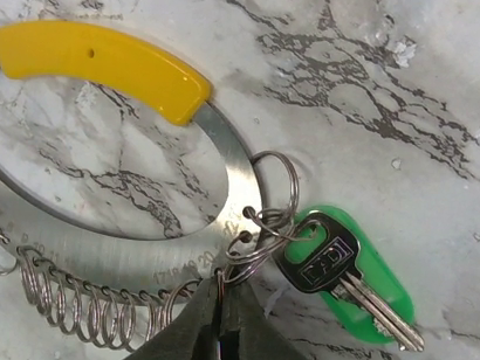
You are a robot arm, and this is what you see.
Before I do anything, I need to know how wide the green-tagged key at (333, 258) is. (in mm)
Looks like 22 millimeters.
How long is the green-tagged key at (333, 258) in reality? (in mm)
53 millimeters or so.
